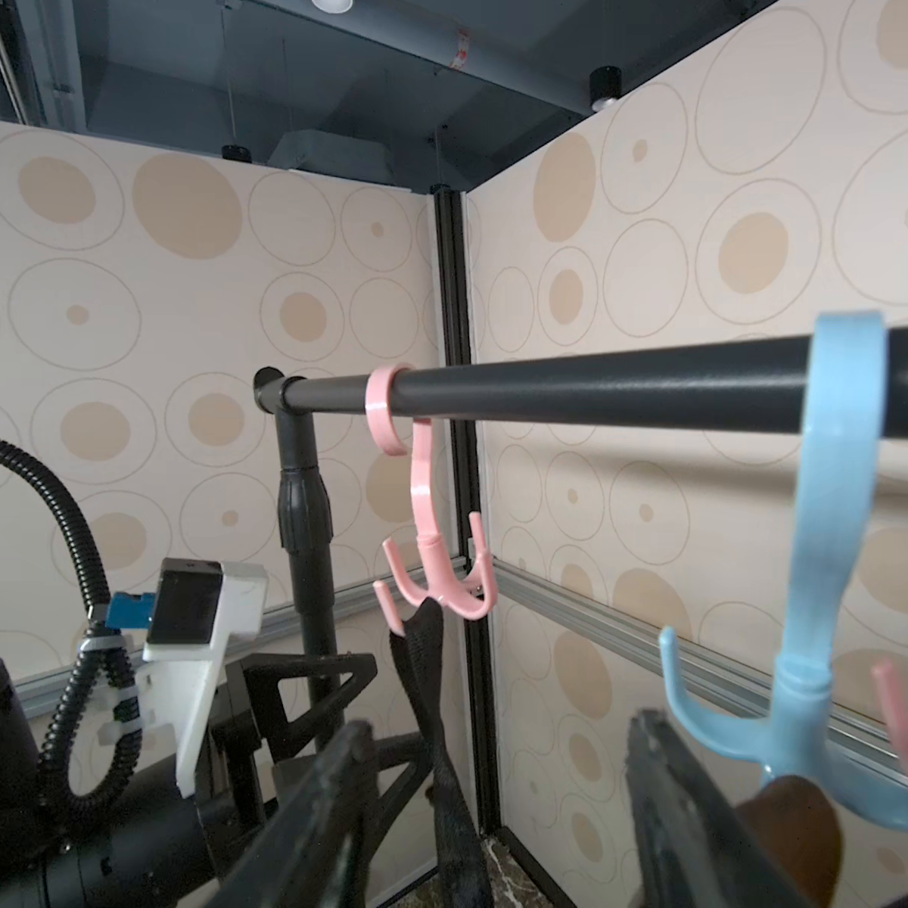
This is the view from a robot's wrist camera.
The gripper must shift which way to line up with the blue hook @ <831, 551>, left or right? Right.
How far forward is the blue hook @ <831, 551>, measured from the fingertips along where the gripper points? 0.9 centimetres.
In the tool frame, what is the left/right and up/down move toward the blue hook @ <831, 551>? 5.6 centimetres to the right; 3.4 centimetres up.
